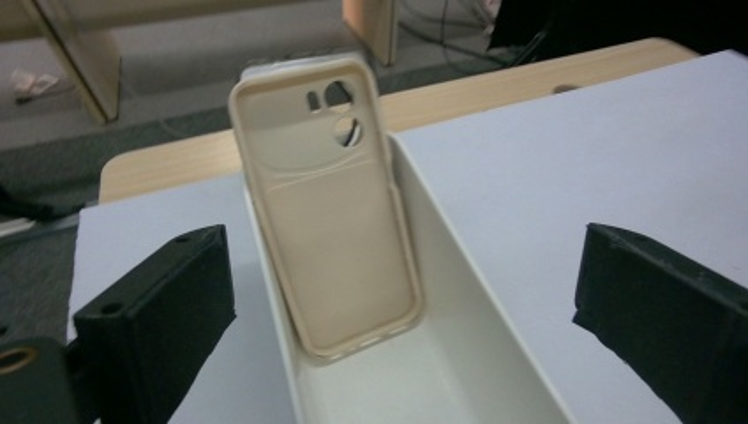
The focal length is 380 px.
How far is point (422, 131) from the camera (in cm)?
39.8
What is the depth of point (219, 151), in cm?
40.9
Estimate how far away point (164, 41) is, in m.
1.919
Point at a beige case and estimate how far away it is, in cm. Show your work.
Position in the image: (302, 106)
Opposite edges: (294, 65), (363, 345)
Apparent size = √((363 − 294)² + (345 − 65)²) = 288 px
Physical size ≈ 17.6 cm
Distance = focal length × physical size / apparent size = 380 × 17.6 / 288 = 23.2 cm
